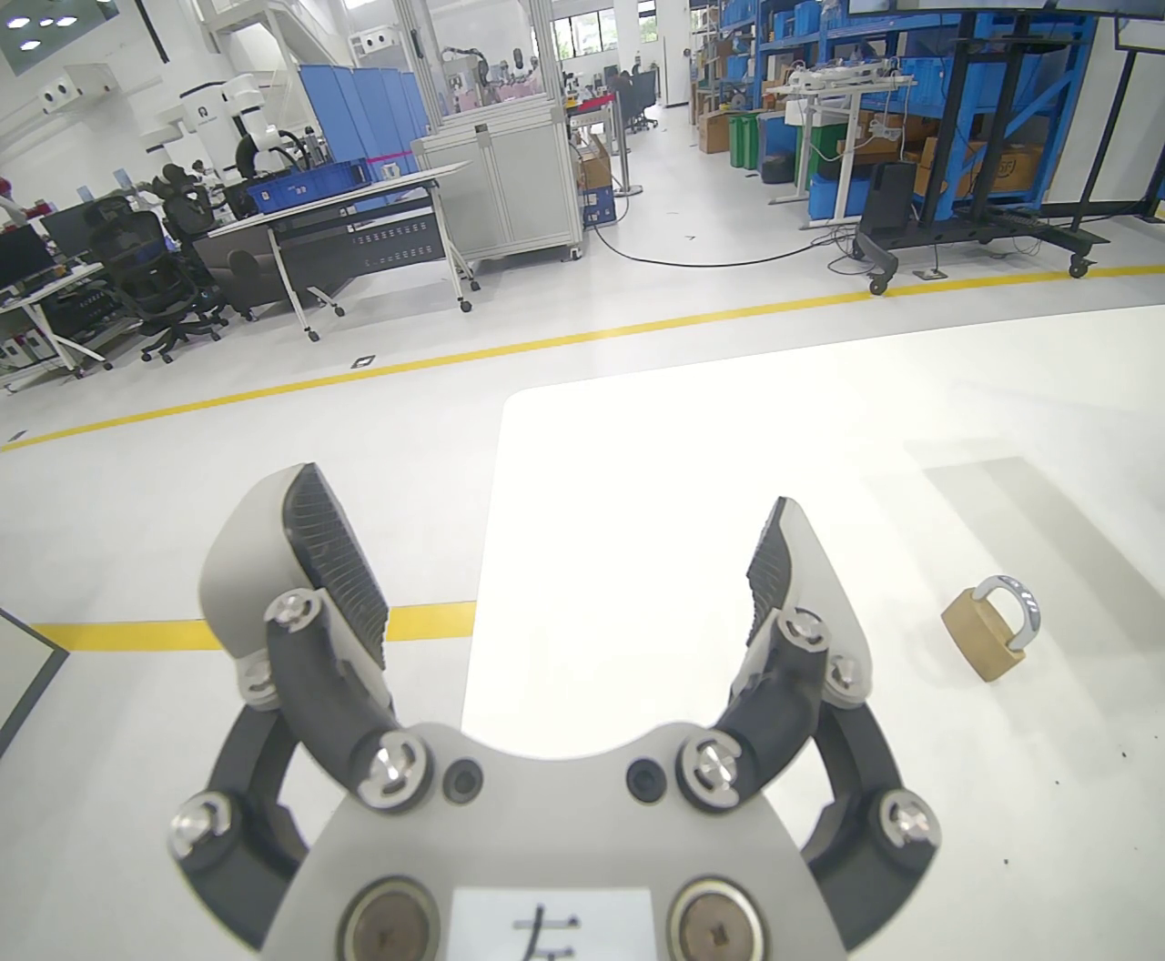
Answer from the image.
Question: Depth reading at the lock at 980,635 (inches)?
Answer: Approximately 9.4 in.

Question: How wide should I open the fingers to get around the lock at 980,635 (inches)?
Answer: It measures about 2.0 in.

